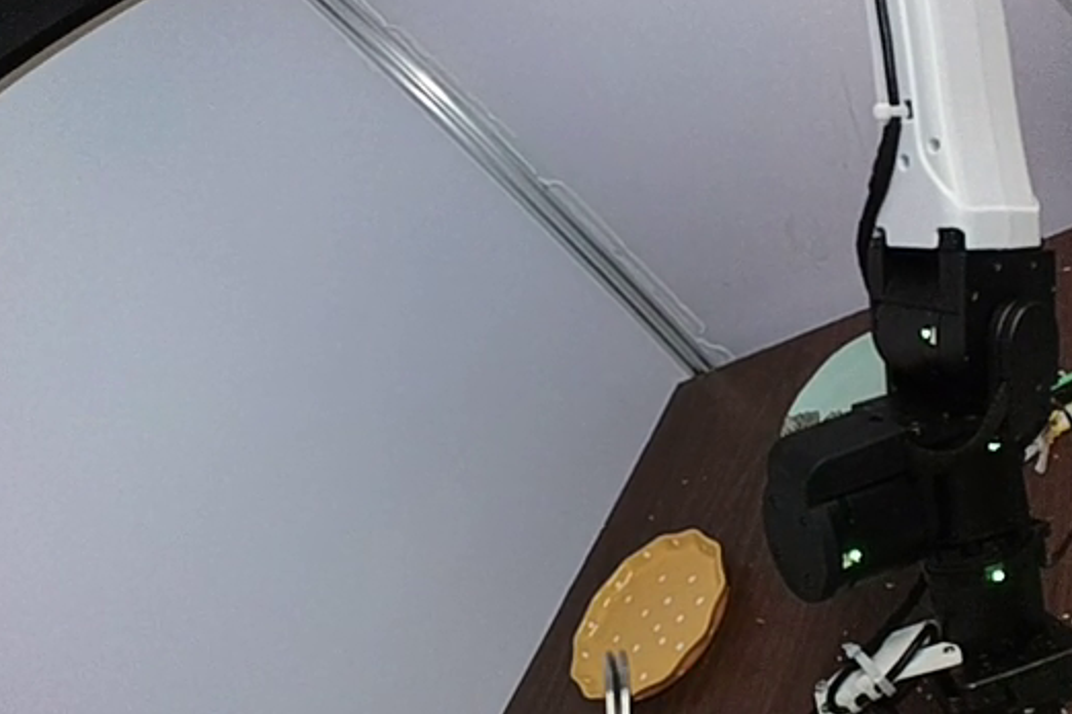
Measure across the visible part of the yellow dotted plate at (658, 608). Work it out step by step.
Real size: about 19.5 cm
Edges: (587, 697), (717, 543)
Size in the image = sqrt((717 - 587)^2 + (697 - 543)^2) = 202 px
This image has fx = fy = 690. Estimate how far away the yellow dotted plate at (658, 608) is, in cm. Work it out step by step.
Depth = focal length * real size / size in the image = 690 * 19.5 / 202 = 66.6 cm
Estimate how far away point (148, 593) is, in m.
0.557
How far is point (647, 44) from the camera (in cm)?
70.6
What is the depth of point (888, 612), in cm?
46.7
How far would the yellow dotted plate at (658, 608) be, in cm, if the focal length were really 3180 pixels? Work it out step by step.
Depth = focal length * real size / size in the image = 3180 * 19.5 / 202 = 307.0 cm
